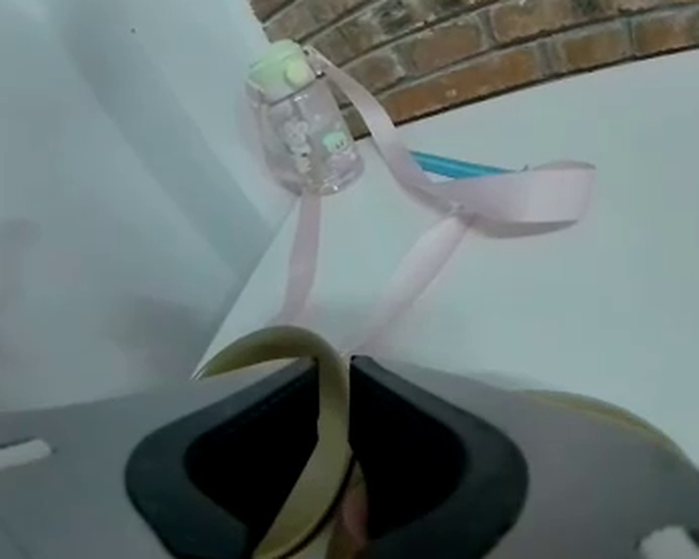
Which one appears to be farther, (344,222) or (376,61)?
(376,61)

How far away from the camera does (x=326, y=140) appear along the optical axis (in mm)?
312

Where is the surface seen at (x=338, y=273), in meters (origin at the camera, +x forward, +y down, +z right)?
(0.264, -0.005, -0.010)

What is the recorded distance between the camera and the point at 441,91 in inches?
14.25

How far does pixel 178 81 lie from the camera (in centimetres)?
26.5

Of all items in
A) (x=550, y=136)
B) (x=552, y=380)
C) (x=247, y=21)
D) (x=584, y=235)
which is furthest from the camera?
(x=247, y=21)

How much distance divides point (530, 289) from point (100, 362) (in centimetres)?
49.9

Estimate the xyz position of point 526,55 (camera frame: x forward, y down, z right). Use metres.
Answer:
(0.290, -0.273, 0.233)

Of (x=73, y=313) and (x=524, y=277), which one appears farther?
(x=73, y=313)

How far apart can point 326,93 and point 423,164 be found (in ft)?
0.44

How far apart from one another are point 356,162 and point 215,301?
32.2 cm

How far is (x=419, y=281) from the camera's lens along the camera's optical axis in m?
0.22

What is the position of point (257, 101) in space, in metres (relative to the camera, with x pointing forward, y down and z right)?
(0.281, -0.188, -0.100)

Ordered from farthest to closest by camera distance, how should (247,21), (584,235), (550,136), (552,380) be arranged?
(247,21) > (550,136) > (584,235) > (552,380)

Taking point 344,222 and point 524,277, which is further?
point 344,222

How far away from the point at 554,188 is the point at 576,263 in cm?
4.8

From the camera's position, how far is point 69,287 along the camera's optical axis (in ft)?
1.04

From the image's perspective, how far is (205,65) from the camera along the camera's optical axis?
0.29 meters

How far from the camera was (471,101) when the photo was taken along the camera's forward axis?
363 millimetres

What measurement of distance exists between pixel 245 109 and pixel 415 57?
243mm

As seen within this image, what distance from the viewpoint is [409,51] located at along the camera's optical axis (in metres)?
0.33

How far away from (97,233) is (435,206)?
0.42m

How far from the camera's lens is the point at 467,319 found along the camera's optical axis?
184 millimetres
